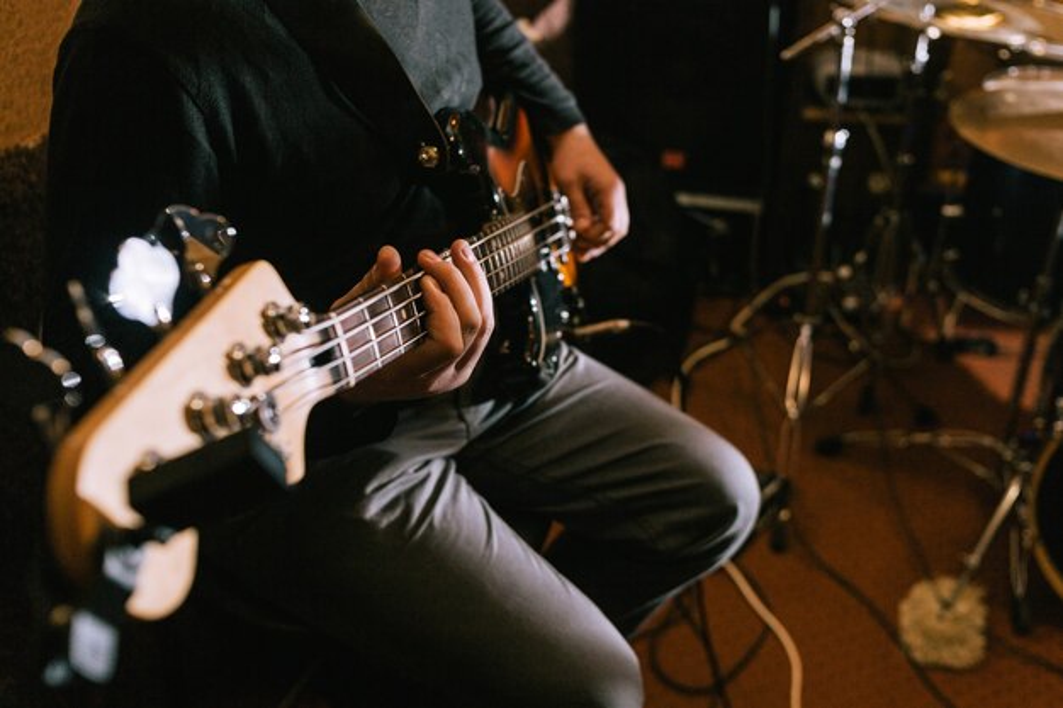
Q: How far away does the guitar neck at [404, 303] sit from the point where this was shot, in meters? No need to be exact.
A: About 1.26 m from the camera.
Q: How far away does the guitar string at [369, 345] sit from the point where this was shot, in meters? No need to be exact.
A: About 1.20 m from the camera.
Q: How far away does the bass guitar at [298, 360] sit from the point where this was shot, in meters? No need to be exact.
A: About 1.11 m from the camera.
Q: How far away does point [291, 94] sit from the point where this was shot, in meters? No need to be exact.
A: About 1.39 m from the camera.
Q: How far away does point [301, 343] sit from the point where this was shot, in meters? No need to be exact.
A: About 1.12 m from the camera.
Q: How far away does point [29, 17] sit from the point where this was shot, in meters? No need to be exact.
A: About 1.52 m from the camera.
